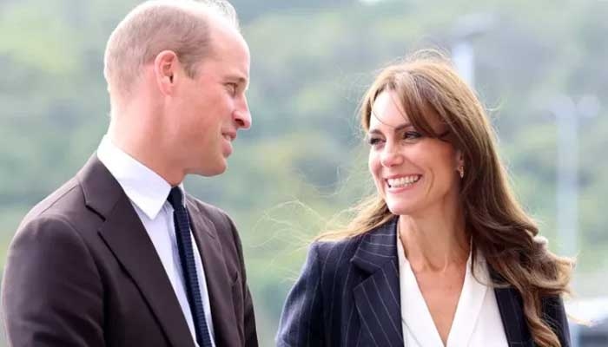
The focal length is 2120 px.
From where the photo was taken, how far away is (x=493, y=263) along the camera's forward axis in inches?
236

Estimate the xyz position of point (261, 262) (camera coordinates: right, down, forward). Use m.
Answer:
(-0.45, 0.94, 22.37)

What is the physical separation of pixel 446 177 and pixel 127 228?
1650mm

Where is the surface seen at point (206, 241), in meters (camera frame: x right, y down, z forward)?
(-0.22, 0.16, 4.86)

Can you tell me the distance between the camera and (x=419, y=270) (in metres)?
5.95

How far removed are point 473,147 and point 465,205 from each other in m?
0.26

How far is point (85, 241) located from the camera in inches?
163

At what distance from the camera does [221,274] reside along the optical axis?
15.8ft

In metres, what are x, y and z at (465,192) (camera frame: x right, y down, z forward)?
(0.46, 0.05, 6.01)

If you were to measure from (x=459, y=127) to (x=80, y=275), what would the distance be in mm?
1993

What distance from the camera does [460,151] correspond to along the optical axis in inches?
232

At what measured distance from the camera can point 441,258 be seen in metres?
6.00

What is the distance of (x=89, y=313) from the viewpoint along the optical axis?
401 centimetres

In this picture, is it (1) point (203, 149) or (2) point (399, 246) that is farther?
(2) point (399, 246)

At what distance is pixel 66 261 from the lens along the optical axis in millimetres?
4031

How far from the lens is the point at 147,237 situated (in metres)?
4.41

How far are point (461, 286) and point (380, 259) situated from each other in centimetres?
25

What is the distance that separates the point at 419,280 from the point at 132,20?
166 cm

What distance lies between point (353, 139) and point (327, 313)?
0.87 m

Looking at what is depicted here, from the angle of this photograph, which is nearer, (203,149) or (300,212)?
(203,149)

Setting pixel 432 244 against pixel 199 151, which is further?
pixel 432 244
